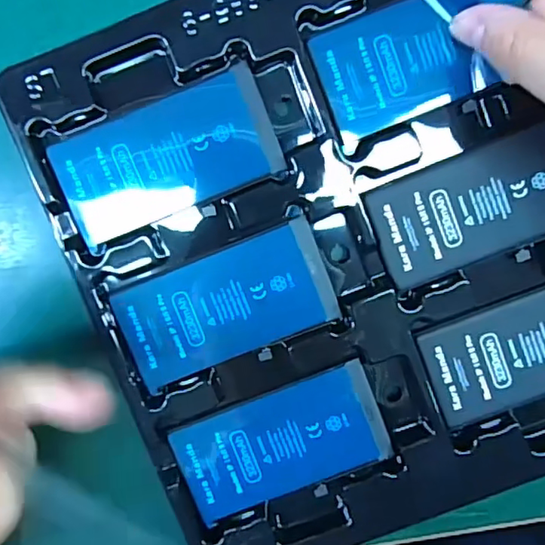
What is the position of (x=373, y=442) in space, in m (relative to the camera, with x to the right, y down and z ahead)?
(0.041, 0.070, 0.235)

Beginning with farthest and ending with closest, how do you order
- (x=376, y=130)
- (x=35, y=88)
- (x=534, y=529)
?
(x=534, y=529), (x=376, y=130), (x=35, y=88)

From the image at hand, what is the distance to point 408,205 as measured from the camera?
8.78 inches

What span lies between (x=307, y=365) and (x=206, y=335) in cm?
4.3

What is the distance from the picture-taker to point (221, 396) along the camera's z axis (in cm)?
22.8

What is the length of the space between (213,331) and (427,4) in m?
0.150

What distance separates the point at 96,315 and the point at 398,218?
0.412ft

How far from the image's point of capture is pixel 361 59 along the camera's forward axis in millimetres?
213

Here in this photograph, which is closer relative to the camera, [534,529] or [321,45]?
[321,45]

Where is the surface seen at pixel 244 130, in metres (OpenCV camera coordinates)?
(-0.011, -0.056, 0.213)

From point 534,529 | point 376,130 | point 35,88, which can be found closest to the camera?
point 35,88

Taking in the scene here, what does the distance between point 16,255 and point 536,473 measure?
22.9 centimetres

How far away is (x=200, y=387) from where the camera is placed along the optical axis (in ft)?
0.726

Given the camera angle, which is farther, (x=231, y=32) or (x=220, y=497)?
(x=220, y=497)

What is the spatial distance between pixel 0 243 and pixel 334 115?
0.480 feet

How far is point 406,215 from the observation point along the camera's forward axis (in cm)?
22.4

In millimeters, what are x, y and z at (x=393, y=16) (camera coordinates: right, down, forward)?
(46, -98, 212)

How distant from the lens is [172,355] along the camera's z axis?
0.223 meters

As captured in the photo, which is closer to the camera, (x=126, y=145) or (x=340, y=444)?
(x=126, y=145)

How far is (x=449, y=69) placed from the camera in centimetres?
21.5

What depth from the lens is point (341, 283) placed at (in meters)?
0.227

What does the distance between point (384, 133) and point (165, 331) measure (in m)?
0.117

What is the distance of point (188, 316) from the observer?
222 mm
